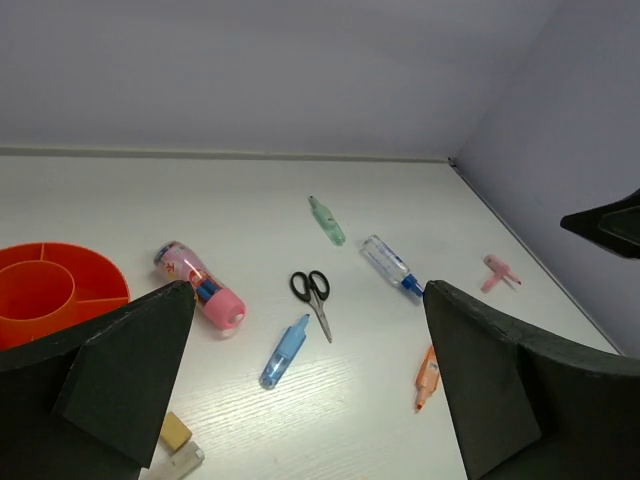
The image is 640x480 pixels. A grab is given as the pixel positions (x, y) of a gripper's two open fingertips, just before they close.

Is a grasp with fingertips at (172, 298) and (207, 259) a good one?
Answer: Yes

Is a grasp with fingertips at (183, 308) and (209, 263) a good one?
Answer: Yes

